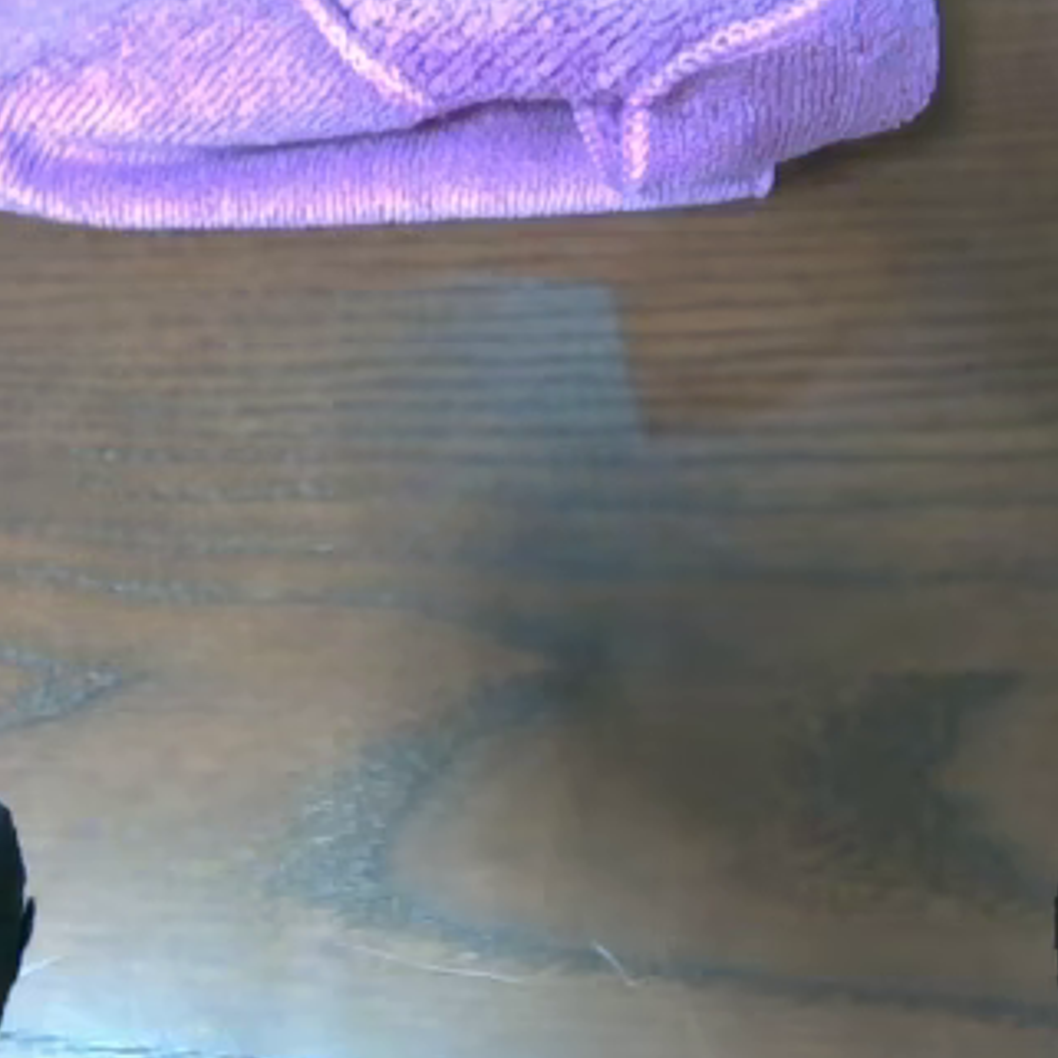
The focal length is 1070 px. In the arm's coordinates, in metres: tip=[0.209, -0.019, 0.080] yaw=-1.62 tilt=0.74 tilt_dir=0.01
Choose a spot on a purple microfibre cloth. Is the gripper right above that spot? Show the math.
Purple microfibre cloth: at (143, 74)
Going straight down, the gripper lands at: (566, 876)
Offset right in the picture ≈ -0.076 m
Offset up in the picture ≈ 0.137 m
Picture right, in the arm's axes = (cos(yaw), sin(yaw)) = (cos(-1.62), sin(-1.62)) = (-0.049, -0.999)
Picture up, in the arm's axes = (-sin(yaw), cos(yaw)) = (0.999, -0.049)
Move = offset right × picture right + offset up × picture up = -0.076 × (-0.049, -0.999) + 0.137 × (0.999, -0.049) = (0.141, 0.069) m
Goal = tip + move = (0.209, -0.019) + (0.141, 0.069) = (0.350, 0.050) m
Length of the move = √(0.141² + 0.069²) = 0.157 m
Lined up (within 0.02 m)? 0.157 ≥ 0.02, so no
